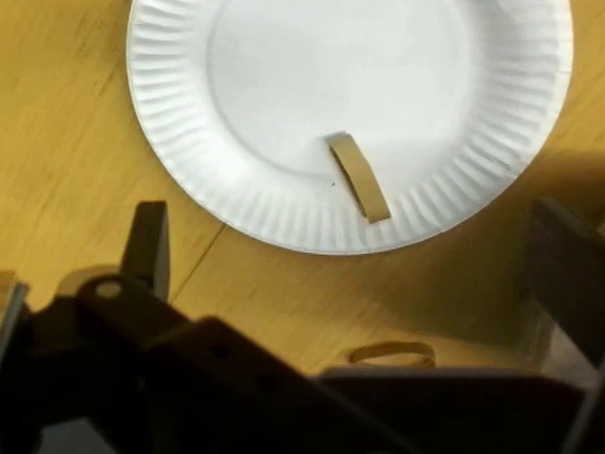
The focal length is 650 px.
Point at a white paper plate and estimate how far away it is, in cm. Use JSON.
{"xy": [350, 10], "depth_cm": 33.8}
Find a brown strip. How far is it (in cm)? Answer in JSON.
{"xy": [346, 150], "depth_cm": 36.9}
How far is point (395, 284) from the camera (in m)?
0.42
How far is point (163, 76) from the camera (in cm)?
36.9
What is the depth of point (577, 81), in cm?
33.5
